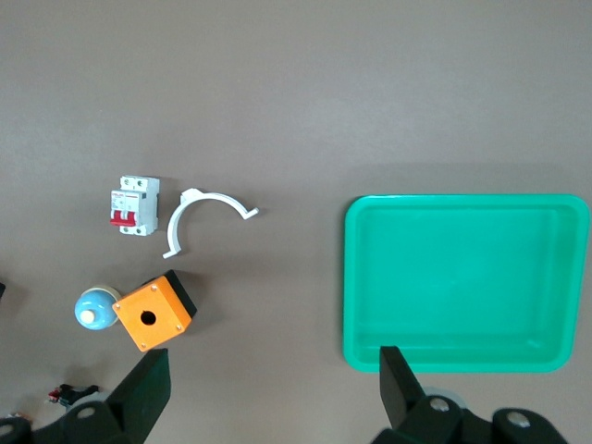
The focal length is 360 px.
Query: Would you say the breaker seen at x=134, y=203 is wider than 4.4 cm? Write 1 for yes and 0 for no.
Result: 1
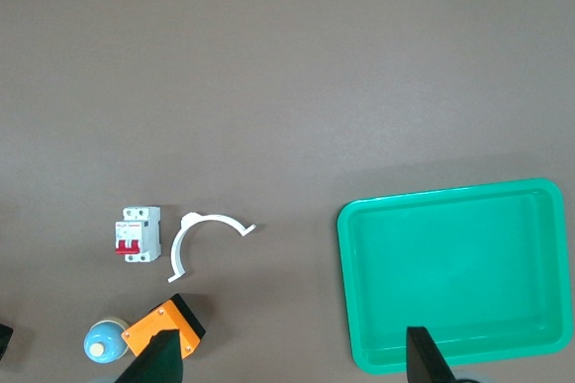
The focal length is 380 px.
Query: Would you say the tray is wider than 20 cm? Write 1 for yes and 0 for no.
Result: 1
